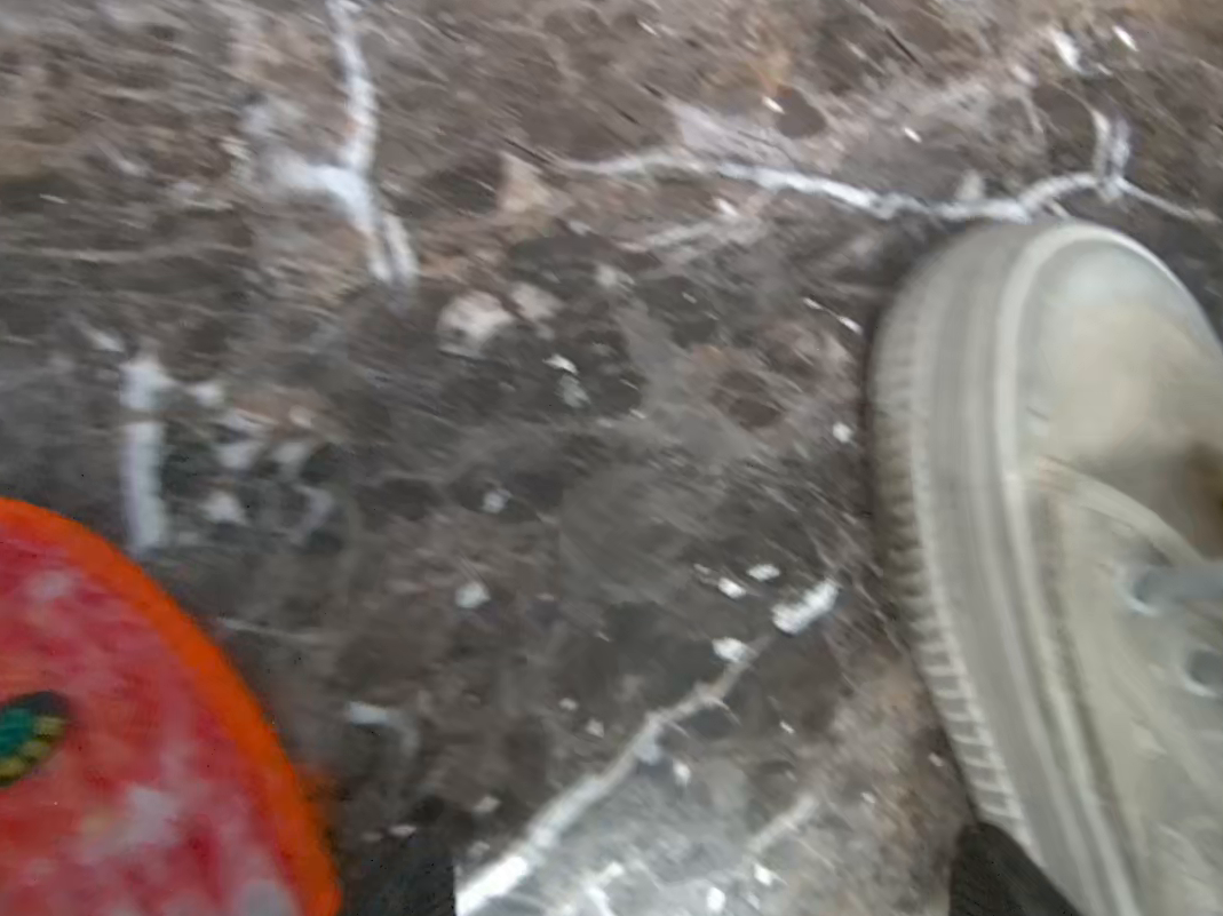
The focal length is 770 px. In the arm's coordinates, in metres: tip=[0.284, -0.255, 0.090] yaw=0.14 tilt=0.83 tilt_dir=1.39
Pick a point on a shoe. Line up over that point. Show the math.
Shoe: at (1158, 591)
Where the gripper would land: (575, 787)
Error right in the image: about 0.100 m
Error up in the image: about 0.035 m
Image right, in the arm's axes = (cos(yaw), sin(yaw)) = (cos(0.14), sin(0.14)) = (0.990, 0.140)
Image up, in the arm's axes = (-sin(yaw), cos(yaw)) = (-0.140, 0.990)
Move = error right * image right + error up * image up = 0.100 * (0.990, 0.140) + 0.035 * (-0.140, 0.990) = (0.094, 0.049) m
Target = tip + move = (0.284, -0.255) + (0.094, 0.049) = (0.378, -0.206) m
Length of the move = sqrt(0.094^2 + 0.049^2) = 0.106 m
Already lined up (within 0.02 m)? 0.106 >= 0.02, so no
